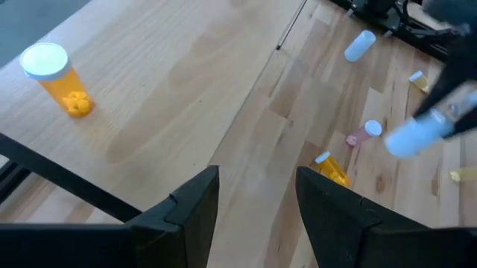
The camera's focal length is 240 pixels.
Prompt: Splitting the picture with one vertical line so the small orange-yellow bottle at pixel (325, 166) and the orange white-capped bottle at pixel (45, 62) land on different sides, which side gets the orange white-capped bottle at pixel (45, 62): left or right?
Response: left

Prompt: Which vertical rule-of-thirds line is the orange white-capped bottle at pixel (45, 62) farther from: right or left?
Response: right

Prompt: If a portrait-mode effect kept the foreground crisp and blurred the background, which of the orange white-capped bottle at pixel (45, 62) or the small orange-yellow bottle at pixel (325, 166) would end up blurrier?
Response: the small orange-yellow bottle

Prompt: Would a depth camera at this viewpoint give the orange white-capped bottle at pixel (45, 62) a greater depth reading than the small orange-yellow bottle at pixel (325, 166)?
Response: no

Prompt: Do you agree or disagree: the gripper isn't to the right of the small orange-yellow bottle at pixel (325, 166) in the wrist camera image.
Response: agree

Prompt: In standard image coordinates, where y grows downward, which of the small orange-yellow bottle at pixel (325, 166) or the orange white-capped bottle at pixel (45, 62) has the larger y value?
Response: the small orange-yellow bottle

